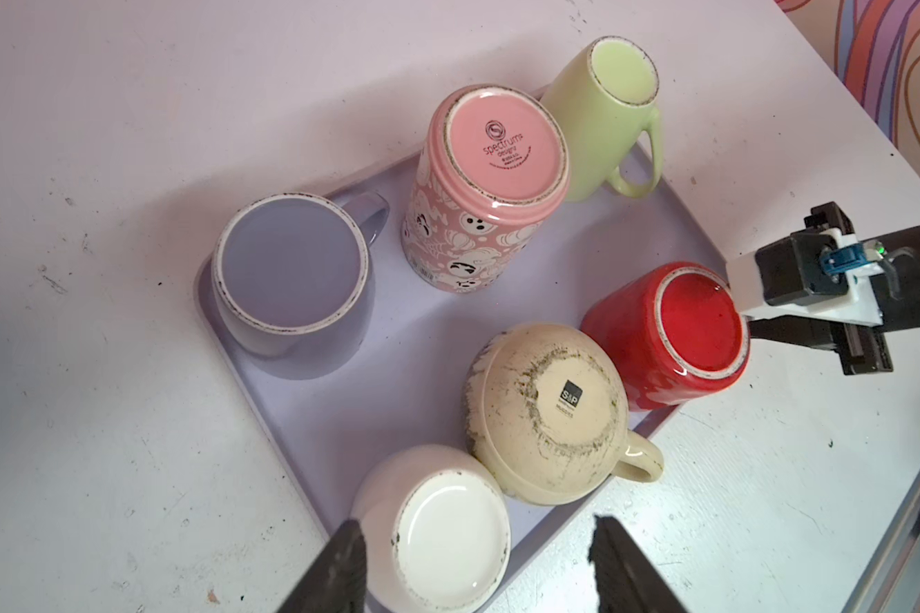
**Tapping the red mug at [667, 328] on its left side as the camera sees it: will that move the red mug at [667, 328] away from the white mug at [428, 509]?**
Yes

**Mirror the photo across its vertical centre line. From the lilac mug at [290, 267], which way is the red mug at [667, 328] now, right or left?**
Left

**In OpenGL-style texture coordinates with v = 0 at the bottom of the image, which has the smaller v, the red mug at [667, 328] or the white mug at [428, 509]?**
The white mug

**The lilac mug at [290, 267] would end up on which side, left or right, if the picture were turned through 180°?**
Right

